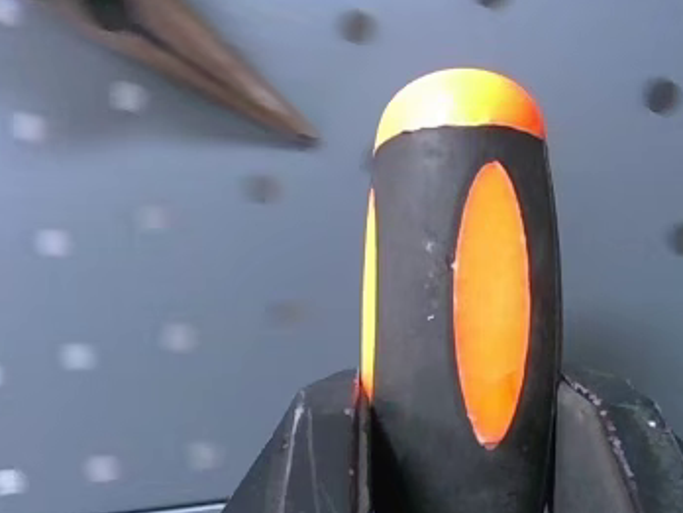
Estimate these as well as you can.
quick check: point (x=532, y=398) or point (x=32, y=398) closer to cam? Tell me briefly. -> Point (x=532, y=398) is nearer.
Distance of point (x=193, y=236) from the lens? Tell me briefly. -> Approximately 6.5 inches.
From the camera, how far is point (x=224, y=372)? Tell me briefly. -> It's 6.4 inches away.
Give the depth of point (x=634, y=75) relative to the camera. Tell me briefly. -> Around 5.6 inches.
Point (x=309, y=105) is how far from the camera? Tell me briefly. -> Roughly 6.2 inches from the viewpoint.
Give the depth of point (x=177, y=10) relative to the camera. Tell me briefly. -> I'd say 6.3 inches.
